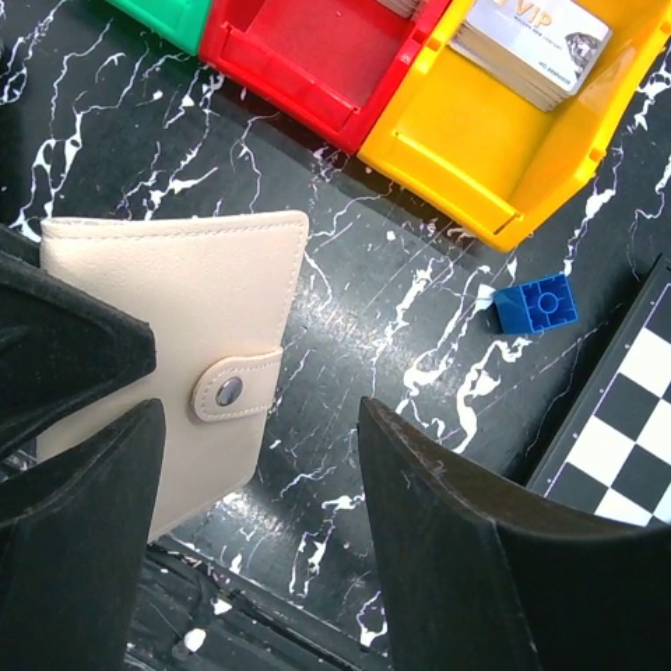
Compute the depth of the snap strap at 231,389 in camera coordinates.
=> I'd say 16.2 centimetres.
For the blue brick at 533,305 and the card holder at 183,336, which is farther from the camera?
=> It's the blue brick.
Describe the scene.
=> A black gripper is over a dark marble-patterned surface, next to a cream case with a snap strap. Green, red and yellow plastic bins line the top, with cards in the red and yellow ones. A small blue toy brick and part of a black and white checkered board are on the right.
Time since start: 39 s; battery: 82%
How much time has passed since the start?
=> 39 seconds
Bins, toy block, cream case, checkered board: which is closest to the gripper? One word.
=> Case
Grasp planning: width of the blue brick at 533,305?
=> Best guess: 3.4 centimetres.
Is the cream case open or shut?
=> Snapped shut
